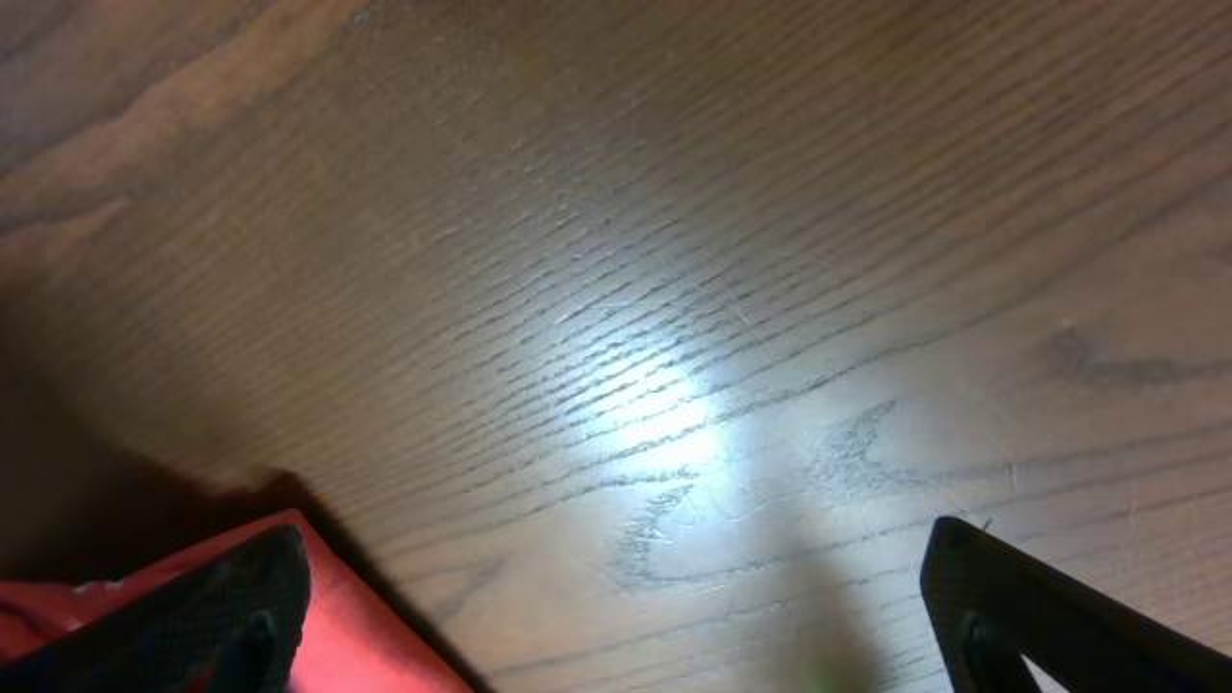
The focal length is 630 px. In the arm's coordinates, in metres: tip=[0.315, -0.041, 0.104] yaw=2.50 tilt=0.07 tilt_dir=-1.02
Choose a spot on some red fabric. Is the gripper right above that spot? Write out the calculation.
Red fabric: at (360, 653)
Going straight down, the gripper lands at: (635, 309)
Offset right in the image ≈ -0.113 m
Offset up in the image ≈ -0.154 m
Image right, in the arm's axes = (cos(yaw), sin(yaw)) = (cos(2.50), sin(2.50)) = (-0.801, 0.598)
Image up, in the arm's axes = (-sin(yaw), cos(yaw)) = (-0.598, -0.801)
Move = offset right · image right + offset up · image up = -0.113 · (-0.801, 0.598) + (-0.154) · (-0.598, -0.801) = (0.183, 0.056) m
New position = tip + move = (0.315, -0.041) + (0.183, 0.056) = (0.498, 0.015) m
Distance to move = √(0.183² + 0.056²) = 0.191 m
Lined up (within 0.02 m)? 0.191 ≥ 0.02, so no
